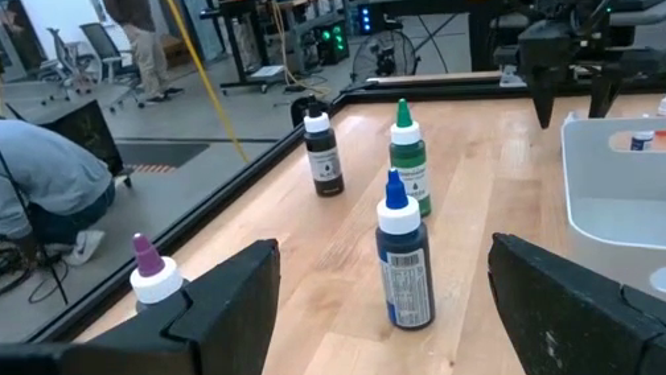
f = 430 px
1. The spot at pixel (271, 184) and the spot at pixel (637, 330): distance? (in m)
Straight line: 0.52m.
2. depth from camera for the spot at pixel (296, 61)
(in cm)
The spot at pixel (296, 61) sits about 426cm away.
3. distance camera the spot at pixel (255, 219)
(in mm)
491mm from the camera.
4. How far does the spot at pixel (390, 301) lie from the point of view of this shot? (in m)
Approximately 0.30m.
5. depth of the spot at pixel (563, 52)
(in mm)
I'd say 399mm.
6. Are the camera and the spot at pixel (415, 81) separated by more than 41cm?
Yes.
